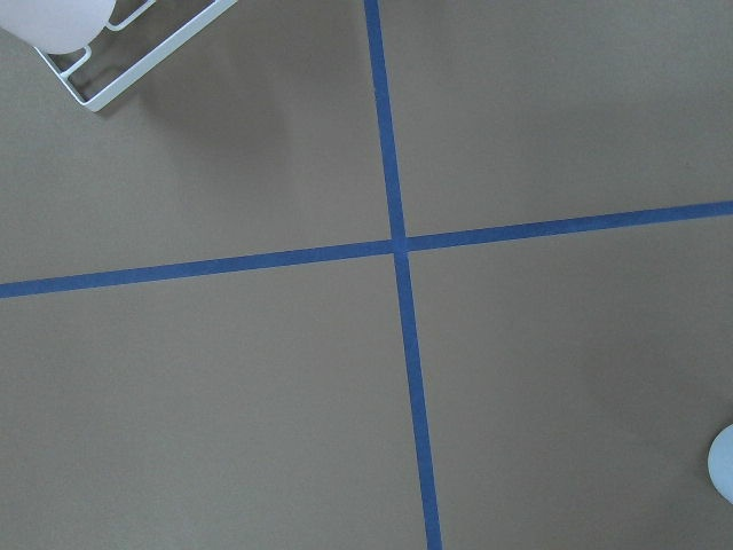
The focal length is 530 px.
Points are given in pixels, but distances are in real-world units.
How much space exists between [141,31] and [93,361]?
0.238 m

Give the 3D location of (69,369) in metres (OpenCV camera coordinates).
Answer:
(-0.210, 0.065, 0.376)

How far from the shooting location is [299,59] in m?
0.377

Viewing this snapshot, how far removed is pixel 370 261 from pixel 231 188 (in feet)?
0.363

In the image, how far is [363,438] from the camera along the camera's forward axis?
36.8 cm

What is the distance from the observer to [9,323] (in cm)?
37.8

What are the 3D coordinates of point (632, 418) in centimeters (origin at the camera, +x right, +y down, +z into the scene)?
(18.1, 9.6, 36.3)

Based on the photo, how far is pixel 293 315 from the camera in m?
0.372

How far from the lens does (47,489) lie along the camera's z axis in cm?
37.4

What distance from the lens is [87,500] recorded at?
37.3cm

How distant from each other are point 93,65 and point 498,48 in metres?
0.289

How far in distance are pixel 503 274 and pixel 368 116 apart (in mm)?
145

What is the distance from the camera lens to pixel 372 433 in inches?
14.50

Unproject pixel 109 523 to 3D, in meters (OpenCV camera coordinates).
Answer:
(-0.181, 0.172, 0.372)

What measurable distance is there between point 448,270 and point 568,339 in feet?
0.311

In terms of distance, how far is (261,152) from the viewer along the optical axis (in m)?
0.376

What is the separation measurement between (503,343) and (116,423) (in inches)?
10.87

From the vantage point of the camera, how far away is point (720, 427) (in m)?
0.362
